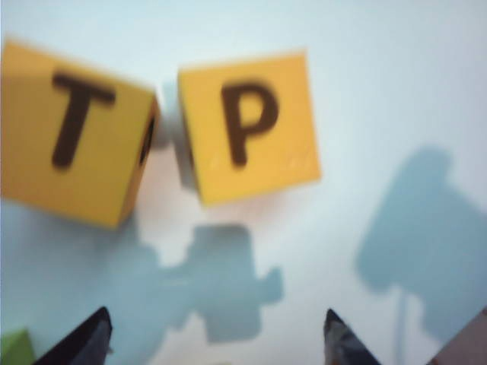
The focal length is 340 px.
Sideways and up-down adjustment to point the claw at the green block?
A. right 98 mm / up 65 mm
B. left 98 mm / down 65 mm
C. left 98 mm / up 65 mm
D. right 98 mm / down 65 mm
B. left 98 mm / down 65 mm
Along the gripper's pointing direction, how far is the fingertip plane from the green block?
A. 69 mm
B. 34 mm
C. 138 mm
B. 34 mm
